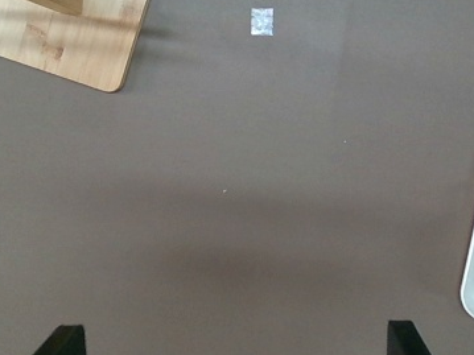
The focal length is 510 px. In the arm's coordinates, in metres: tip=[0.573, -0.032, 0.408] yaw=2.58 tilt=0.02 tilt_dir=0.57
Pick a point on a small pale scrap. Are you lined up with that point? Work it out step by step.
Small pale scrap: pixel (264, 21)
Going straight down, the gripper lands at: (267, 156)
Error right in the picture ≈ 0.001 m
Error up in the picture ≈ 0.151 m
Picture right, in the arm's axes = (cos(yaw), sin(yaw)) = (cos(2.58), sin(2.58)) = (-0.846, 0.533)
Picture up, in the arm's axes = (-sin(yaw), cos(yaw)) = (-0.533, -0.846)
Move = error right * picture right + error up * picture up = 0.001 * (-0.846, 0.533) + 0.151 * (-0.533, -0.846) = (-0.081, -0.127) m
New position = tip + move = (0.573, -0.032) + (-0.081, -0.127) = (0.492, -0.159) m
Length of the move = sqrt((-0.081)^2 + (-0.127)^2) = 0.151 m
Lined up (within 0.02 m)? 0.151 >= 0.02, so no
